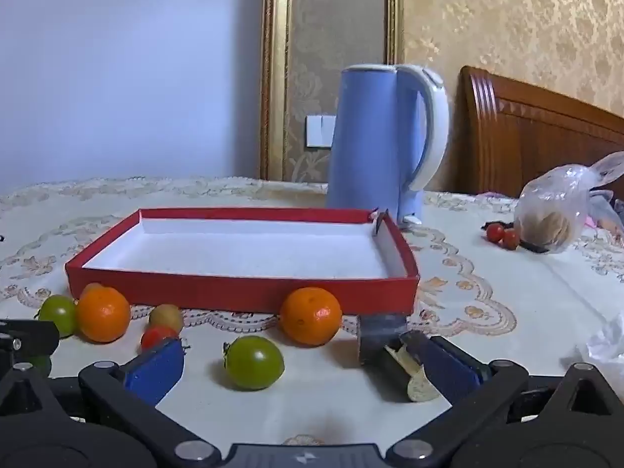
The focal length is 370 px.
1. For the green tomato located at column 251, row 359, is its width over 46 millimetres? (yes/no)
No
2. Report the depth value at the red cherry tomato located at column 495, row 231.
Approx. 475 millimetres
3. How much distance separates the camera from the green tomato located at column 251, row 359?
Approx. 209 millimetres
